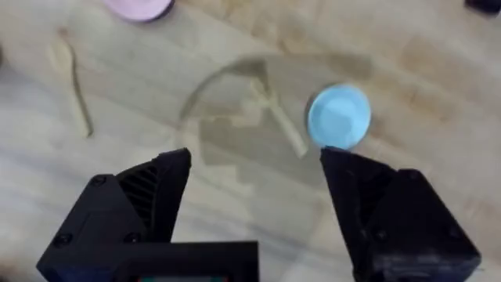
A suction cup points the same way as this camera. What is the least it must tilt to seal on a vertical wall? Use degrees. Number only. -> 77
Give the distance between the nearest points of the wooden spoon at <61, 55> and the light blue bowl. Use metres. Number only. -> 0.262
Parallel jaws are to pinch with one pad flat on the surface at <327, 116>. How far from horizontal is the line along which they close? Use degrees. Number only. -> 85
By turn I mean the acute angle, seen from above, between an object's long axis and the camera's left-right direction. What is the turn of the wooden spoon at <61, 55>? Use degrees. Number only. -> 74
